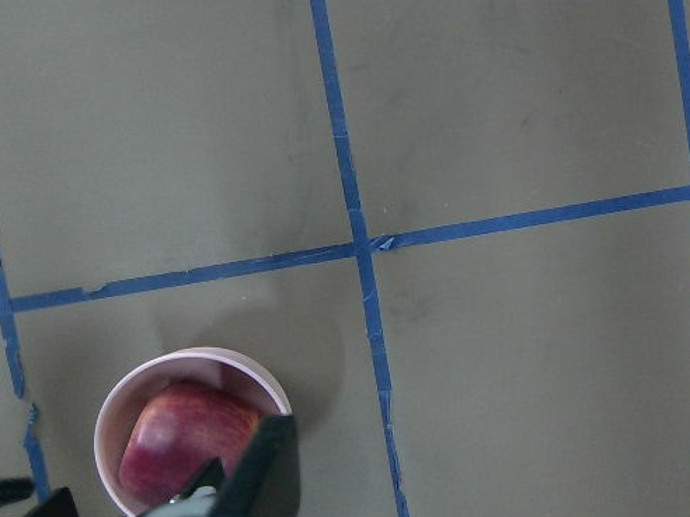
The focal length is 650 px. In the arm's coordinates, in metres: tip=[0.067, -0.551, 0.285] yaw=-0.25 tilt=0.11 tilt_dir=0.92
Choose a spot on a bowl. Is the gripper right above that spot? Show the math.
Bowl: at (230, 371)
Where the gripper would land: (447, 275)
Error right in the image ~ -0.145 m
Error up in the image ~ -0.058 m
Image right, in the arm's axes = (cos(yaw), sin(yaw)) = (cos(-0.25), sin(-0.25)) = (0.969, -0.247)
Image up, in the arm's axes = (-sin(yaw), cos(yaw)) = (0.247, 0.969)
Move = error right * image right + error up * image up = -0.145 * (0.969, -0.247) + (-0.058) * (0.247, 0.969) = (-0.155, -0.020) m
Goal = tip + move = (0.067, -0.551) + (-0.155, -0.020) = (-0.088, -0.571) m
Distance to move = sqrt((-0.155)**2 + (-0.020)**2) = 0.156 m
Lined up (within 0.02 m)? 0.156 >= 0.02, so no
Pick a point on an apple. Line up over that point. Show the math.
Apple: at (192, 422)
Where the gripper would land: (447, 275)
Error right in the image ~ -0.156 m
Error up in the image ~ -0.076 m
Image right, in the arm's axes = (cos(yaw), sin(yaw)) = (cos(-0.25), sin(-0.25)) = (0.969, -0.247)
Image up, in the arm's axes = (-sin(yaw), cos(yaw)) = (0.247, 0.969)
Move = error right * image right + error up * image up = -0.156 * (0.969, -0.247) + (-0.076) * (0.247, 0.969) = (-0.170, -0.035) m
Goal = tip + move = (0.067, -0.551) + (-0.170, -0.035) = (-0.103, -0.586) m
Distance to move = sqrt((-0.170)**2 + (-0.035)**2) = 0.174 m
Lined up to begin with (within 0.02 m)? 0.174 >= 0.02, so no
